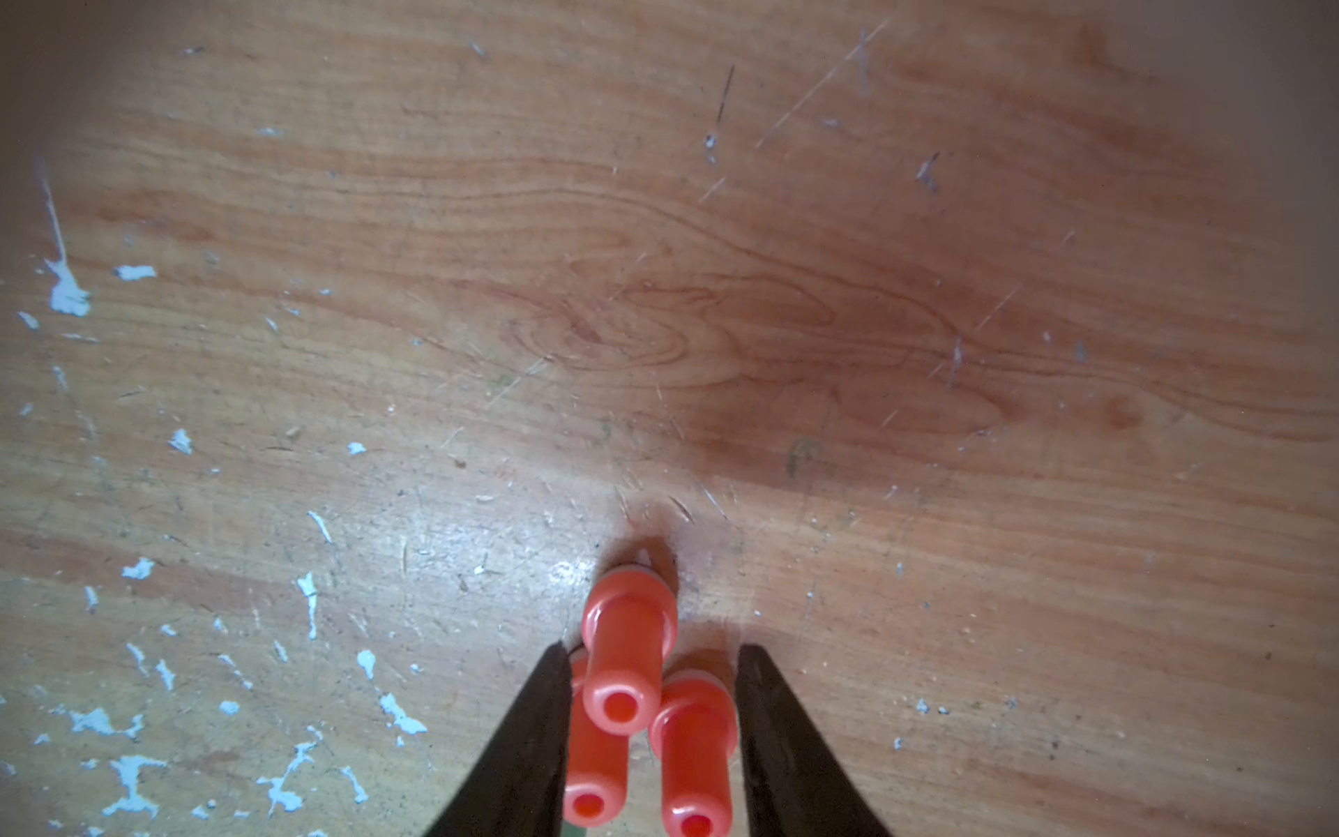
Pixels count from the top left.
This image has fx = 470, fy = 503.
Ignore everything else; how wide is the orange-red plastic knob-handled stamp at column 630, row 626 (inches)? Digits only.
0.8
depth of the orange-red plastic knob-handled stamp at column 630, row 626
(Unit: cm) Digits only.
11.6
